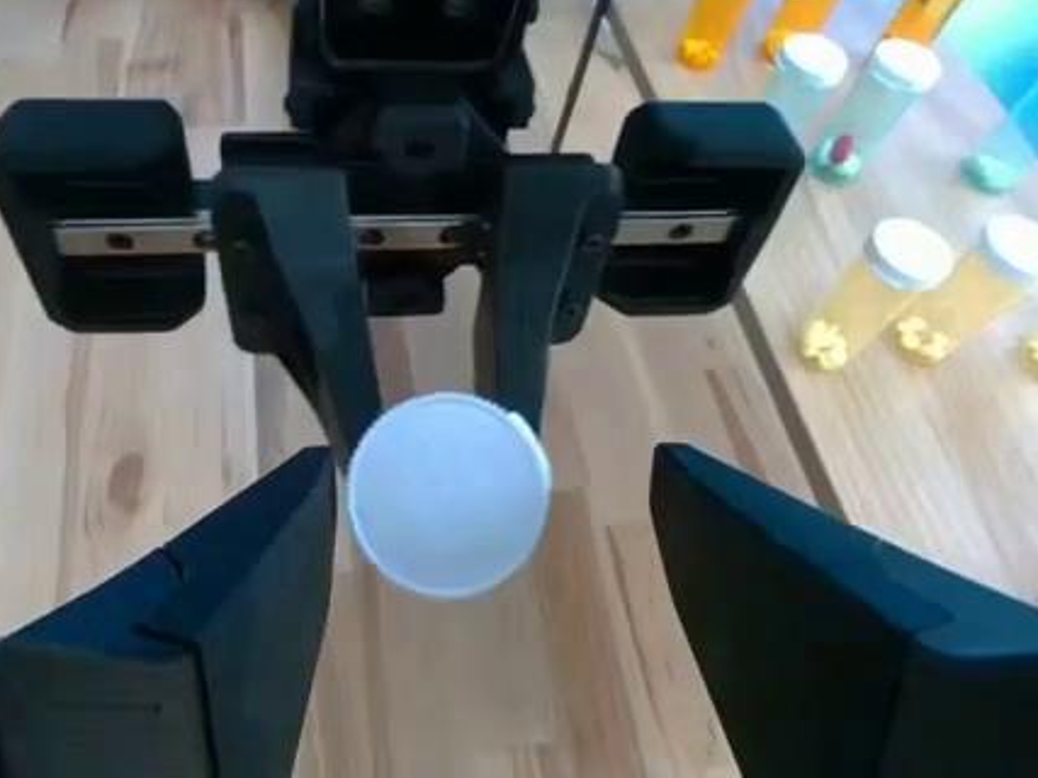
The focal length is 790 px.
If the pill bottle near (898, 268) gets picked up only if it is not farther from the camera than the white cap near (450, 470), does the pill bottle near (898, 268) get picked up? no
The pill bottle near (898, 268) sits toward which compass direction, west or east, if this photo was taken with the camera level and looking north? east
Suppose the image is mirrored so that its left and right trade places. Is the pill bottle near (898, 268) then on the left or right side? left
